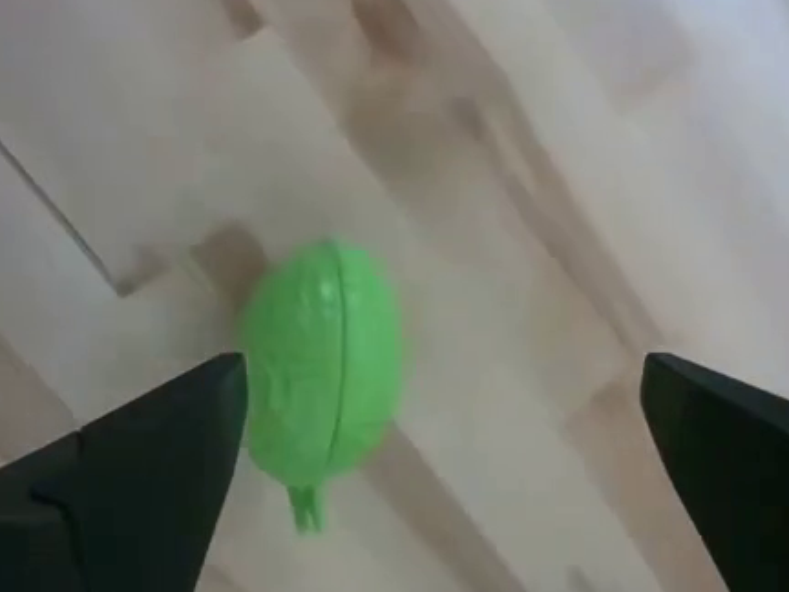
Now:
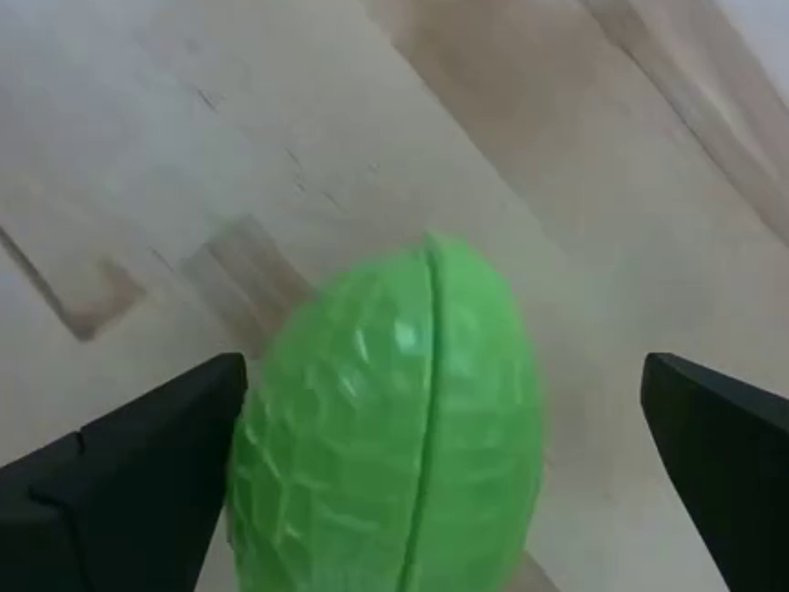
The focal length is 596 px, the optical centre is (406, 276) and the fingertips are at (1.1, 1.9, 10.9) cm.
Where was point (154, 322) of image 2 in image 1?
[171, 285]
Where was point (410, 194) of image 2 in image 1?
[340, 212]
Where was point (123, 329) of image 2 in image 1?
[150, 290]
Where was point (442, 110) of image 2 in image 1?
[364, 164]
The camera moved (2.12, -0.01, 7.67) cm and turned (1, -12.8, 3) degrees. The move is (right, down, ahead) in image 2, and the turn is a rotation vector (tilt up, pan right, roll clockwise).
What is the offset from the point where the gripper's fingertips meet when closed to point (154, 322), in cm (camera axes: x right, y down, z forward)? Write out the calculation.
In image 1: (171, 285)
Lens distortion: small
Without the rotation = (171, 285) rotated by (-1, 12.8, -3) degrees = (315, 303)
Disparity in x = 315 − 154 = 161 px
Pixels from centre = 315 − 406 = -91 px
Depth = (focal length × move right − pixels from centre × move ahead) / disparity = (596 × 2.12 − (-91) × 7.67) / 161 = (1263.52 − (-697.97)) / 161 = 1961.49 / 161 = 12.2 cm
Right of the camera = (x − centre x) × depth / focal length = (154 − 406) × 12.2 / 596 = -5.2 cm
Down from the camera = (y − centre y) × depth / focal length = (322 − 276) × 12.2 / 596 = 0.9 cm
Offset = (right, down, depth) − fingertips = (-5.2, 0.9, 12.2) − (1.1, 1.9, 10.9) = (-6.3, -1.0, 1.3) cm
Is that point where the fingertips would close? no
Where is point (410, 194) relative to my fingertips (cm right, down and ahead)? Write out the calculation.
In image 1: (340, 212)
Lens distortion: small
Without the rotation = (340, 212) rotated by (-1, 12.8, -3) degrees = (471, 223)
Disparity in x = 471 − 410 = 61 px
Pixels from centre = 471 − 406 = 65 px
Depth = (focal length × move right − pixels from centre × move ahead) / disparity = (596 × 2.12 − 65 × 7.67) / 61 = (1263.52 − 498.55) / 61 = 764.97 / 61 = 12.5 cm
Right of the camera = (x − centre x) × depth / focal length = (410 − 406) × 12.5 / 596 = 0.1 cm
Down from the camera = (y − centre y) × depth / focal length = (194 − 276) × 12.5 / 596 = -1.7 cm
Offset = (right, down, depth) − fingertips = (0.1, -1.7, 12.5) − (1.1, 1.9, 10.9) = (-1.0, -3.6, 1.6) cm
Is that point where the fingertips would close? no
